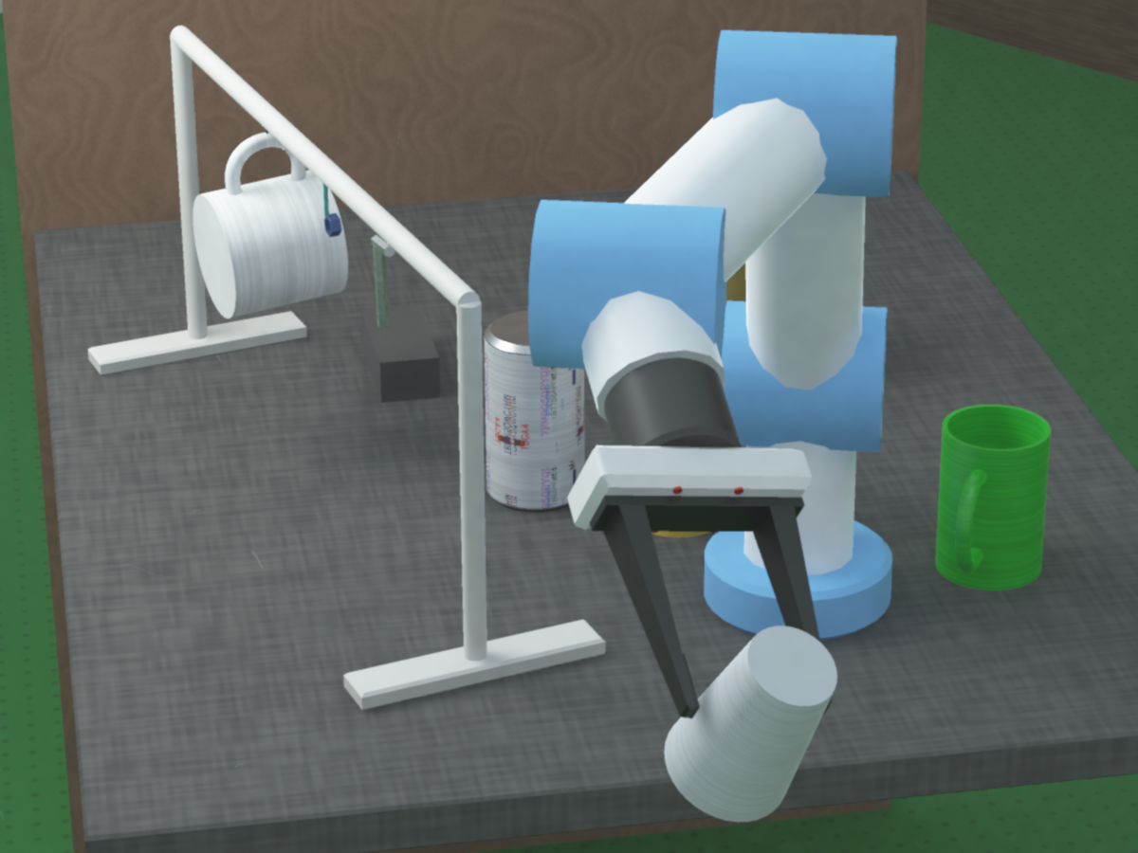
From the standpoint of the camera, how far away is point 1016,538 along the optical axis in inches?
80.29

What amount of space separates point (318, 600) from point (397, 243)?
25.6cm

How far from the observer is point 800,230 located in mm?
1829

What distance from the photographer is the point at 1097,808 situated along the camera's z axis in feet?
9.839

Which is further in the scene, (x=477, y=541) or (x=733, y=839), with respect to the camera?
(x=733, y=839)

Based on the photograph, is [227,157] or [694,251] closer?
[694,251]

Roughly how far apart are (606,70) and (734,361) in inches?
29.29

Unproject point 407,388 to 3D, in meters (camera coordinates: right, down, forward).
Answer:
(-0.116, -0.028, 2.308)

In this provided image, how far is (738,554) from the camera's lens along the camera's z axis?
6.639ft

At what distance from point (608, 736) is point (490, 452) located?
0.314 m

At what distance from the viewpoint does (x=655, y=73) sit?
2643 millimetres

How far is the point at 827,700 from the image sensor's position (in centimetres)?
152.7

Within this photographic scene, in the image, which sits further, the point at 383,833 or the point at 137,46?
the point at 137,46

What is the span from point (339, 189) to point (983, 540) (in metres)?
0.462

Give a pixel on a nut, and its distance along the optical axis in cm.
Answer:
(333, 225), 205.7 cm

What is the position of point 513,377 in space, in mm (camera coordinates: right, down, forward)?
(-36, -32, 2109)

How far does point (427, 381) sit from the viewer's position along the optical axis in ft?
7.574

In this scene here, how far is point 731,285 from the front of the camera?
2276mm

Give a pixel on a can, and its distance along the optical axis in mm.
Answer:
(530,422), 2120 mm
